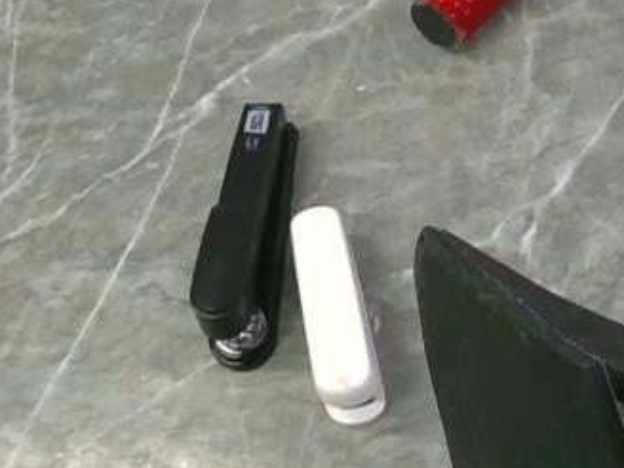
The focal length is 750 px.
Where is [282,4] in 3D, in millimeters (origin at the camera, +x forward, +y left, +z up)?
(514, 21, 161)

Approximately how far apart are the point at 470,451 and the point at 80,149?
1.365 feet

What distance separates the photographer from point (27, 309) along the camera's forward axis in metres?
0.443

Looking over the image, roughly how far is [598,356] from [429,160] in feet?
1.182

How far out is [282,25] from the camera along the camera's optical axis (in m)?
0.506

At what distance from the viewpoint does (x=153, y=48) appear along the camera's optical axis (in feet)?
1.693

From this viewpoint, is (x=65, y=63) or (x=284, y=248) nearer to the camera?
(x=284, y=248)

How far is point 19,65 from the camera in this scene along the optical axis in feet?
1.746

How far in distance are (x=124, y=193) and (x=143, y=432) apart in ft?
0.490

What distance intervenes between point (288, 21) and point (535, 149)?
186 millimetres

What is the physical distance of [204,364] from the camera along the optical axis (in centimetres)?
41.2

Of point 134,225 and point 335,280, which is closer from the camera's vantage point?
point 335,280

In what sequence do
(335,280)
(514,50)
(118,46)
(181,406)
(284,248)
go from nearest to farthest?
(335,280)
(181,406)
(284,248)
(514,50)
(118,46)

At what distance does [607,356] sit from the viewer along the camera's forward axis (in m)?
0.089

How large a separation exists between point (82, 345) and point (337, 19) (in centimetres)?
26.7

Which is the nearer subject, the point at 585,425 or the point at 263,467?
the point at 585,425

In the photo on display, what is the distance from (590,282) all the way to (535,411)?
0.320 meters

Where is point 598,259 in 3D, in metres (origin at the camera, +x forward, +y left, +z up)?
(0.404, -0.145, -0.012)

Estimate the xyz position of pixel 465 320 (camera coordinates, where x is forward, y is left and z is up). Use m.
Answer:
(0.125, -0.024, -0.013)

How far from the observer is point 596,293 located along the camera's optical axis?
0.396 m

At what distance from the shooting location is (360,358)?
13.76 inches

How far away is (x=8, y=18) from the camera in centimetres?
55.7

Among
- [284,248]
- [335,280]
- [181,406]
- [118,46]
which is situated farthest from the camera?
[118,46]
